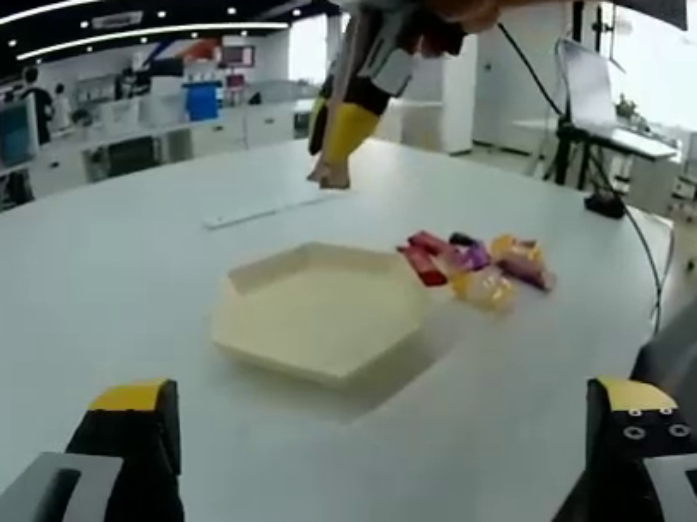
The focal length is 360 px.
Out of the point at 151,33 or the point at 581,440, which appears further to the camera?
the point at 151,33

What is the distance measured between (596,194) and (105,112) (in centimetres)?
257.1

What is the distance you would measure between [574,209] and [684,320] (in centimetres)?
41.9

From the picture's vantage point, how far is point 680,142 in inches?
98.97

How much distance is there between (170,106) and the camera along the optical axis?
2.17m

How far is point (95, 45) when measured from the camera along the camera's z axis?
178.53 inches

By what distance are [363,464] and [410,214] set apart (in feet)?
1.51

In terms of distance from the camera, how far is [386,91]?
23.7cm

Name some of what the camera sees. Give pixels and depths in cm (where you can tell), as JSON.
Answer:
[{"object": "cream hexagonal tray", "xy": [319, 310], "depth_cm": 36.4}, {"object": "cable", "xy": [648, 249]}, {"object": "white table", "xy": [7, 310]}]

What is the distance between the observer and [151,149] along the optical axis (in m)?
2.77

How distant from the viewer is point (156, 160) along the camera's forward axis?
9.343ft

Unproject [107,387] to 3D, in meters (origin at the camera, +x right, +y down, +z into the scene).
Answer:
(-0.219, 0.119, 0.259)

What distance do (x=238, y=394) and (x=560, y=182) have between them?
3.336 feet

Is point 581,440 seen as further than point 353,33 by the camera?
No

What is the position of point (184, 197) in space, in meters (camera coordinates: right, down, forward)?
(-0.362, -0.131, 0.725)

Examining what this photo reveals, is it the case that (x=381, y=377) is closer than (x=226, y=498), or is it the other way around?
(x=226, y=498)

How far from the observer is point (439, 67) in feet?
12.78

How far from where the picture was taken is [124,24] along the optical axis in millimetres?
4363
